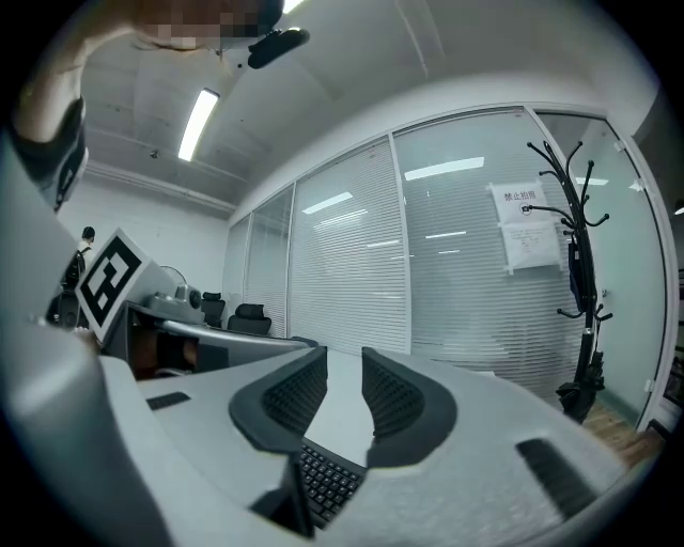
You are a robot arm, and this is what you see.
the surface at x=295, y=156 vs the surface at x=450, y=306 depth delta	1.06 m
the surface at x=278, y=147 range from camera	2.20 m
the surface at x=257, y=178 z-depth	2.46 m
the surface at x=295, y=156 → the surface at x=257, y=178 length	1.16 m
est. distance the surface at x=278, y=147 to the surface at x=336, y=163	1.67 m
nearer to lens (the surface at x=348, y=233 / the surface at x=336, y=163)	the surface at x=348, y=233
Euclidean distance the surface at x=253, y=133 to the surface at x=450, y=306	3.54 m
